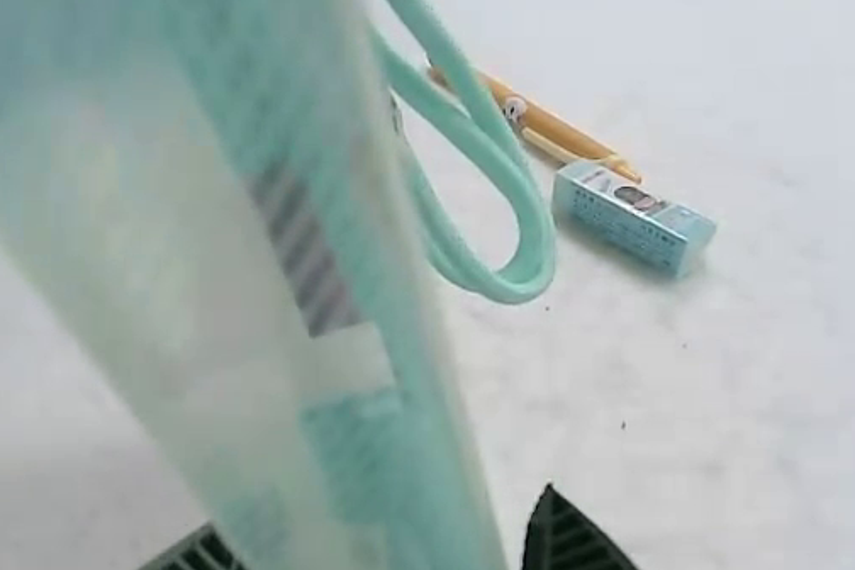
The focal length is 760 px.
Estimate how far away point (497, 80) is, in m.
0.318
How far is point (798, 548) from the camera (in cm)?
17.7
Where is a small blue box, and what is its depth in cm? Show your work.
Location: (659, 231)
Edges: (554, 178), (700, 252)
Apparent size = √((700 − 554)² + (252 − 178)²) = 164 px
True size ≈ 5.3 cm
Depth = focal length × true size ÷ apparent size = 760 × 5.3 ÷ 164 = 24.6 cm
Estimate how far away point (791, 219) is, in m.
0.239
